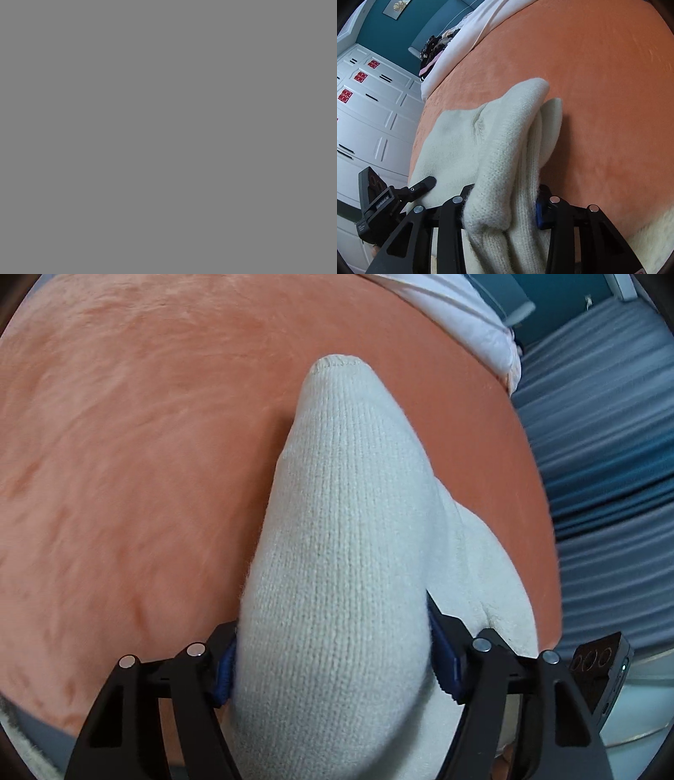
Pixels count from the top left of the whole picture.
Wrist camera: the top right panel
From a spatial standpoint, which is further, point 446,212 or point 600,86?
point 600,86

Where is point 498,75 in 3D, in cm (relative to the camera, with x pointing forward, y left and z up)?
(35.6, 1.8, 17.8)

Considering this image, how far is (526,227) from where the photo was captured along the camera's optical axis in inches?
3.02

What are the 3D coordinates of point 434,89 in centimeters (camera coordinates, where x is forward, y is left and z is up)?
(94.0, 57.8, 39.1)

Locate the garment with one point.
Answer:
[452, 143]

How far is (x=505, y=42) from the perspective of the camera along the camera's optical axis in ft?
1.457

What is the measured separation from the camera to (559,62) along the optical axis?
23.5 cm

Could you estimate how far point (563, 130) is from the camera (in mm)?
181

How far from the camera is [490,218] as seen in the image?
69mm

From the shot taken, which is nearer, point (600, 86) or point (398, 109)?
point (600, 86)

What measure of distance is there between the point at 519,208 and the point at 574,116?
0.511 ft

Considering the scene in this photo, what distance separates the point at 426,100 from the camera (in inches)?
39.89

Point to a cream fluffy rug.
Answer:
[651,237]

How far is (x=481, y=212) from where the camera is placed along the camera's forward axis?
0.069m

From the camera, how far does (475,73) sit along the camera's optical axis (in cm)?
48.7

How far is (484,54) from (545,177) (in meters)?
0.580

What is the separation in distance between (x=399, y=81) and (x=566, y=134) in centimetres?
221.7

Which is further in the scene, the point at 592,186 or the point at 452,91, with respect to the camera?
the point at 452,91

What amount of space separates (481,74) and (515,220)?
1.515 ft
